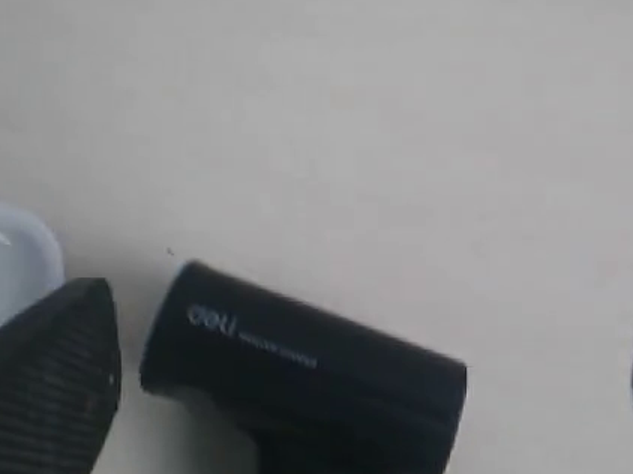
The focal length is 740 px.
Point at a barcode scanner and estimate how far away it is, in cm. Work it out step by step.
Pixel: (350, 408)
Edges: (144, 357), (443, 470)
Size in the image = sqrt((443 - 144)^2 + (470 - 357)^2) = 320 px
Real size ≈ 9.2 cm
Distance from the camera = focal length * real size / size in the image = 740 * 9.2 / 320 = 21.3 cm
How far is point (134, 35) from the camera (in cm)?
35.1
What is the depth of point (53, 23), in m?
0.35
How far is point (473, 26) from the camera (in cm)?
36.0
